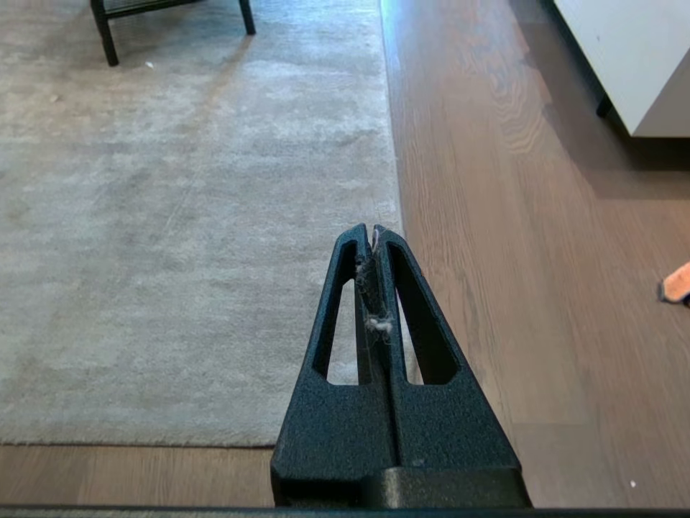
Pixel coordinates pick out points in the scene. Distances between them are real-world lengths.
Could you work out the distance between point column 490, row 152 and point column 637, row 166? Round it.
~33 cm
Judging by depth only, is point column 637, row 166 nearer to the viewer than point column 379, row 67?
Yes
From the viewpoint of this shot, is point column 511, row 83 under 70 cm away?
No
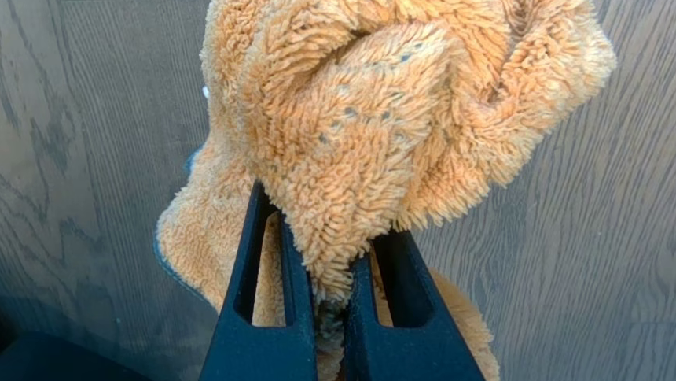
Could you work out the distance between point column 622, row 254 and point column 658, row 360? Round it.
~14 cm
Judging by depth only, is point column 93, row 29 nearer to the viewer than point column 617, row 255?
Yes
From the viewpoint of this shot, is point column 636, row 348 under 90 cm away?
Yes
